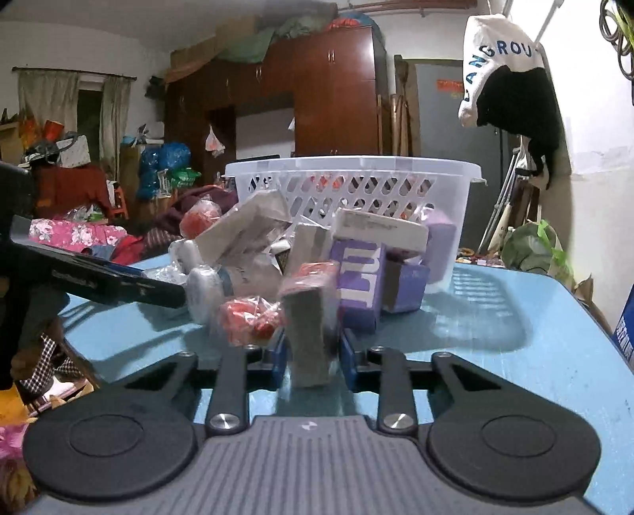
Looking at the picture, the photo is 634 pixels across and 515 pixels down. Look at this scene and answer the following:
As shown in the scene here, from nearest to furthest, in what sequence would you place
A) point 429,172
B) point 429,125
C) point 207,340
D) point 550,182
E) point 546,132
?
1. point 207,340
2. point 429,172
3. point 546,132
4. point 550,182
5. point 429,125

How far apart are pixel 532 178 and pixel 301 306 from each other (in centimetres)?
145.0

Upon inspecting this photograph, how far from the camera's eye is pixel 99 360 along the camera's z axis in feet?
0.54

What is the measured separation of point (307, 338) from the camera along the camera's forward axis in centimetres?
12.1

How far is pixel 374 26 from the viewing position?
211.8cm

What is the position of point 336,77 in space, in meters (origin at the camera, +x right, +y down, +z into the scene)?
(0.193, -1.662, 2.232)

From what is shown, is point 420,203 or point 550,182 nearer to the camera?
point 420,203

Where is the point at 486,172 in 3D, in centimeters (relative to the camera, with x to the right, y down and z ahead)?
(154.9, -83.1, 223.9)

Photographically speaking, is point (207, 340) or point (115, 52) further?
point (115, 52)

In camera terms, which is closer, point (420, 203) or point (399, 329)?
point (399, 329)

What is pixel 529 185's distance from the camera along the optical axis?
1241 millimetres

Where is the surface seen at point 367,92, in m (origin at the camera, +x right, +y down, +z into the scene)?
(0.450, -1.465, 2.172)

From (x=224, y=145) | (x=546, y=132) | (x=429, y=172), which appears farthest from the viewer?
(x=224, y=145)

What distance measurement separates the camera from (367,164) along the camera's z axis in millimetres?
250

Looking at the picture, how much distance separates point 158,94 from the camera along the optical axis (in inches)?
126.83

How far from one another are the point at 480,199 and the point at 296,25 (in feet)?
7.89

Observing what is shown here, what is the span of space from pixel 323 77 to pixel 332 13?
88.1 cm

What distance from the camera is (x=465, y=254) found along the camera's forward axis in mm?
1570

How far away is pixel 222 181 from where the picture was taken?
3.25 m

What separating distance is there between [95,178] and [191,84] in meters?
1.58

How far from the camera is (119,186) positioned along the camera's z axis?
3053 mm

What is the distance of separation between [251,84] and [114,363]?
10.235 feet

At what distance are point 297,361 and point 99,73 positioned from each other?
4354 mm
